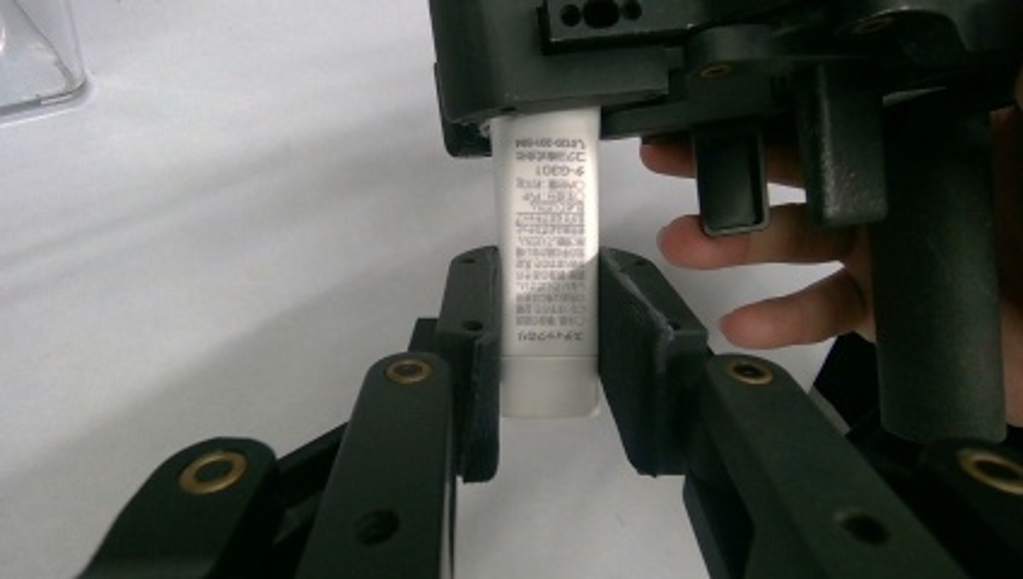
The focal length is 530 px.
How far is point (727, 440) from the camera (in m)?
0.064
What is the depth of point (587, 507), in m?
0.169
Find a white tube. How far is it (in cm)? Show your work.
Position in the image: (551, 276)
Endpoints: (501, 265), (598, 261)
Apparent size = √((598 − 501)² + (265 − 261)²) = 97 px
Physical size ≈ 1.8 cm
Depth = focal length × physical size ÷ apparent size = 530 × 1.8 ÷ 97 = 9.8 cm
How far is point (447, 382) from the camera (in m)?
0.070
